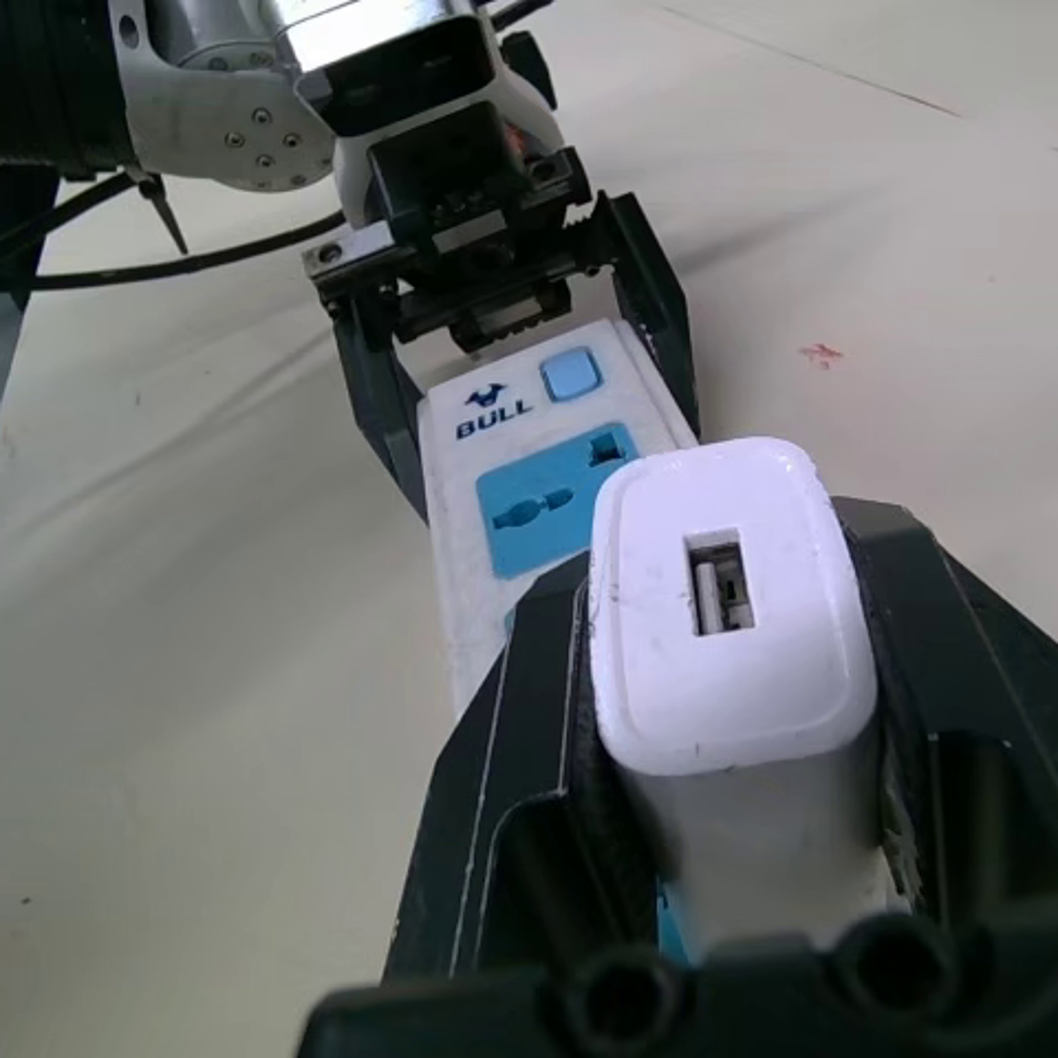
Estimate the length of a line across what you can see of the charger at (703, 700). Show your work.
True size ≈ 2.2 cm
Opposite edges: (598, 712), (876, 681)
Size in pixels = √((876 - 598)² + (712 - 681)²) = 280 px
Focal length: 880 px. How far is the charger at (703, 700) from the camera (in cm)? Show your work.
Depth = focal length · true size / size in pixels = 880 · 2.2 / 280 = 6.9 cm
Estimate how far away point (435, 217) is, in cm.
21.7
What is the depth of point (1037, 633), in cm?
6.8
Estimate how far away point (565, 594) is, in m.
0.087
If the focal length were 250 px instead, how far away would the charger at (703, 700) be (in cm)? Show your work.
Depth = focal length · true size / size in pixels = 250 · 2.2 / 280 = 2.0 cm
